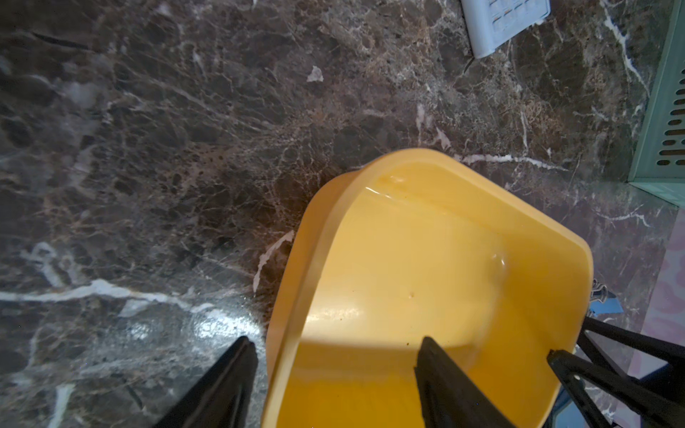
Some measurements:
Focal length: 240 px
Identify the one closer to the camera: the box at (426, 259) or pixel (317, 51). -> pixel (317, 51)
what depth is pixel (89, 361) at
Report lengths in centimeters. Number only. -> 11.9
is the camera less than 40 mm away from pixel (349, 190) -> no
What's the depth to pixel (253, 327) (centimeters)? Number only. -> 15.1
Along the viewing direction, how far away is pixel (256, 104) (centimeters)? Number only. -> 13.3
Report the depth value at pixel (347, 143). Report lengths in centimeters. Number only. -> 15.9
